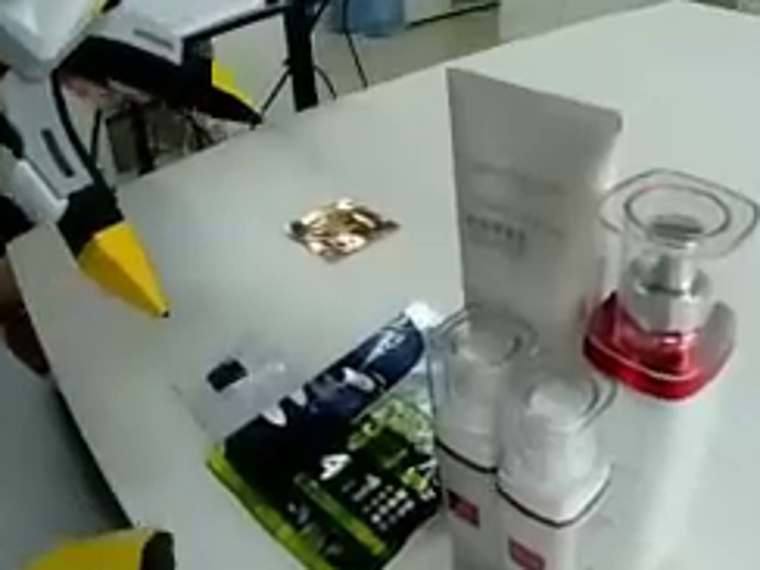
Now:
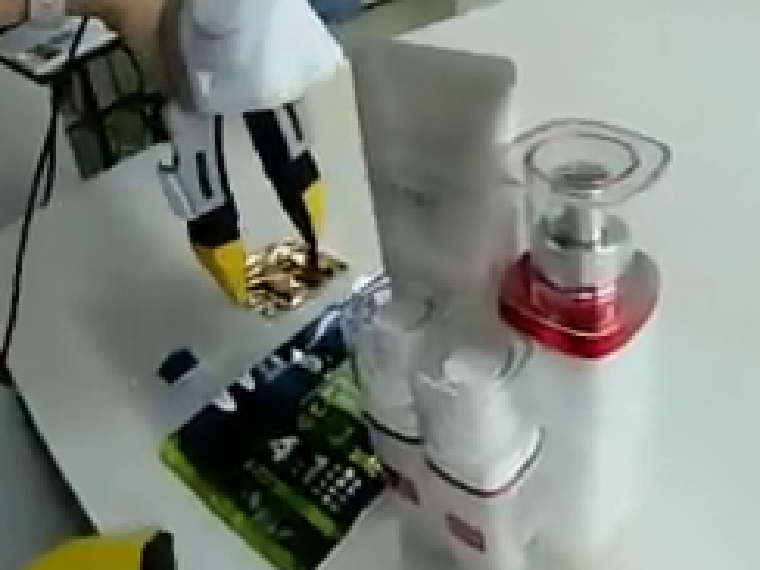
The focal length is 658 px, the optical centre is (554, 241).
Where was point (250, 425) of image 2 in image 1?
[301, 440]
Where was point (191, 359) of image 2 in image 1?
[240, 370]
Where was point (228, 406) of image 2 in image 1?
[279, 420]
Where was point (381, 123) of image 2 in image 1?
[476, 159]
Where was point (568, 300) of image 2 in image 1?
[652, 343]
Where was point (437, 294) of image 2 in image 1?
[524, 329]
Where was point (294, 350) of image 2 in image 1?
[346, 369]
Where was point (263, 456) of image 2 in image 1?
[312, 471]
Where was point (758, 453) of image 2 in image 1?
out of view
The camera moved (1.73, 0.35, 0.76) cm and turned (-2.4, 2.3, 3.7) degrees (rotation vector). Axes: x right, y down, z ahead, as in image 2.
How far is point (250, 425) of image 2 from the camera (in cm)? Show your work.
Same point in image 1: (301, 440)
Lens distortion: too large to triangulate
Estimated depth ≈ 28.3 cm
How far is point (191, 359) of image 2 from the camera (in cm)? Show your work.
Same point in image 1: (240, 370)
Lens distortion: too large to triangulate
Estimated depth ≈ 32.1 cm
